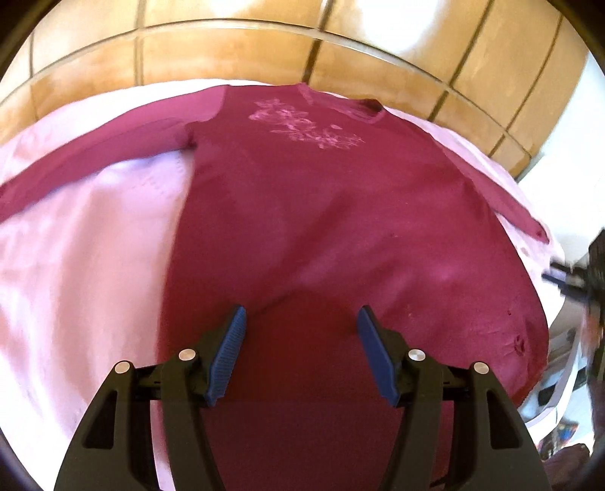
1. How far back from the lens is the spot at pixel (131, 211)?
about 13.7 centimeters
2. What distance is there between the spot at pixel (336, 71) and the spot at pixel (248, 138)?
about 36.3 centimeters
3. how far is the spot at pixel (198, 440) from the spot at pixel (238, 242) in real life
about 10.9 centimeters
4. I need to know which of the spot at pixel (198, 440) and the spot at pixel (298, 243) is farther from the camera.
the spot at pixel (298, 243)
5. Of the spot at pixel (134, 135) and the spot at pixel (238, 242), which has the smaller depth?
the spot at pixel (238, 242)
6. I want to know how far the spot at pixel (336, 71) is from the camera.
about 37.8 centimeters
